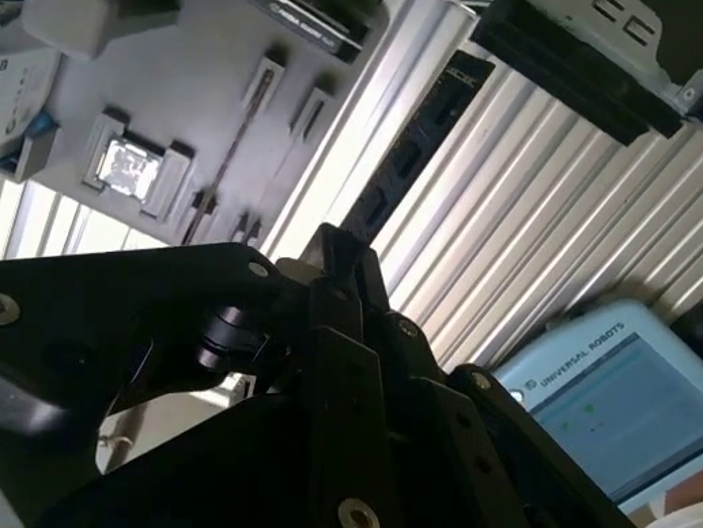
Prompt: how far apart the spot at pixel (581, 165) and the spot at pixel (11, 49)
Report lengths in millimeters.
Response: About 365 millimeters.

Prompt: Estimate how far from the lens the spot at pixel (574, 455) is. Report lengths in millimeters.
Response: About 492 millimeters.

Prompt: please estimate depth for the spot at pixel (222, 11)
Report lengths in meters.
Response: About 0.327 meters.

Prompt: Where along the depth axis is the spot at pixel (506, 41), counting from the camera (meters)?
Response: About 0.219 meters.

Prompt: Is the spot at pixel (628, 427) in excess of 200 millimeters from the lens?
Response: Yep.

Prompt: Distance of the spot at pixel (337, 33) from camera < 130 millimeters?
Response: Nope.

